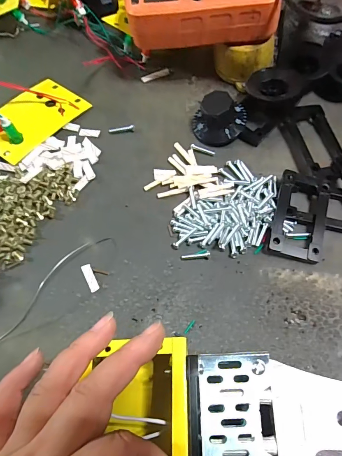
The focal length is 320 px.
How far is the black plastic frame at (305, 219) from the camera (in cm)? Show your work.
Endpoints: (309, 177), (290, 259)
Actual span ≈ 6.8 cm
Span in the image = sqrt((309 - 290)^2 + (259 - 177)^2) = 84 px
Distance = focal length * actual span / span in the image = 320 * 6.8 / 84 = 25.9 cm
